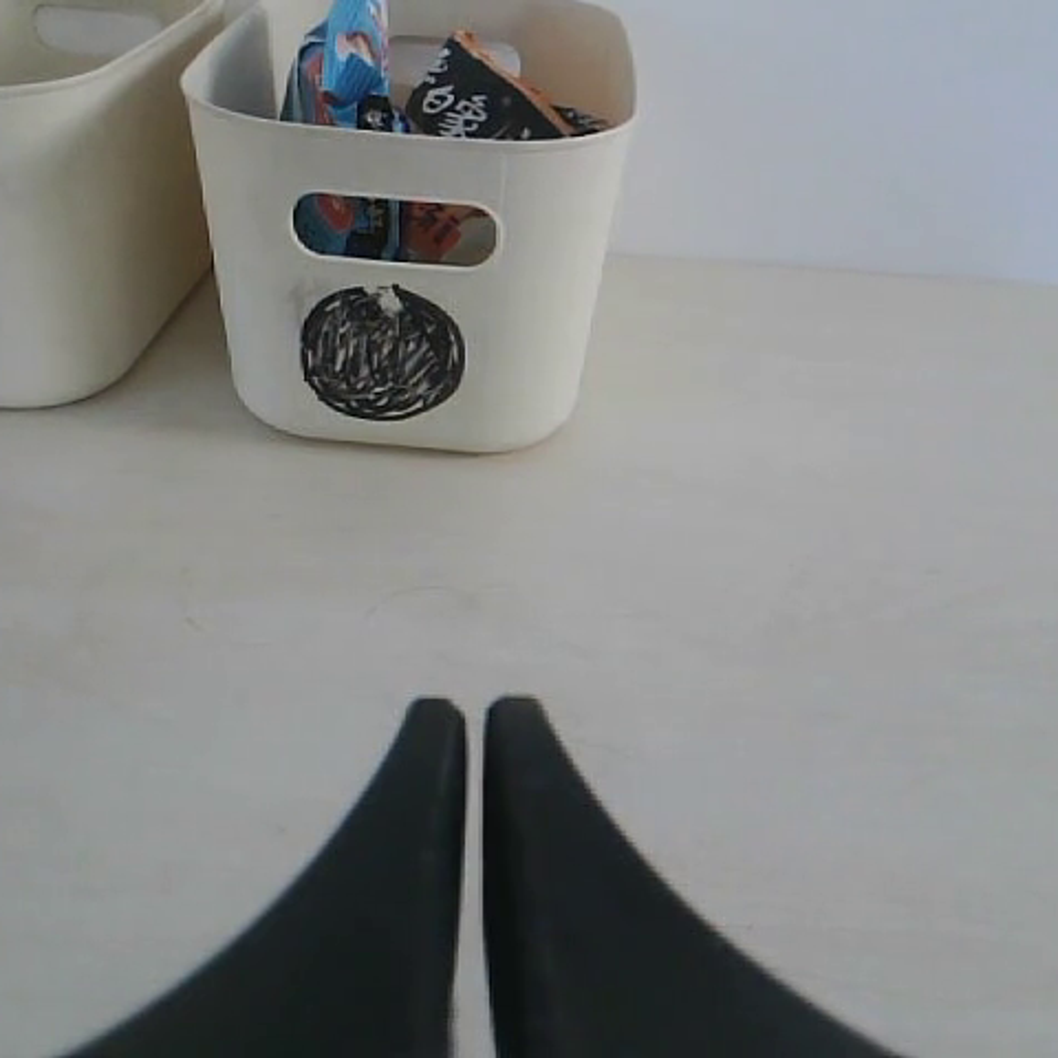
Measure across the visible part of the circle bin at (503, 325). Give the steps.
Actual size ≈ 15.5 cm
Opposite edges: (212, 225), (609, 225)
Size in the image = 609 − 212 = 397 px
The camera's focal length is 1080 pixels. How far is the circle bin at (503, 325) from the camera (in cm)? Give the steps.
Distance = focal length × actual size / size in the image = 1080 × 15.5 / 397 = 42.2 cm
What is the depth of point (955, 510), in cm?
46.5
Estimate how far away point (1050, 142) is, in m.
0.60
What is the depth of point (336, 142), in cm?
38.2
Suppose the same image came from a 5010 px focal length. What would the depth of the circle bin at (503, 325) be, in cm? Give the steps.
Distance = focal length × actual size / size in the image = 5010 × 15.5 / 397 = 195.6 cm
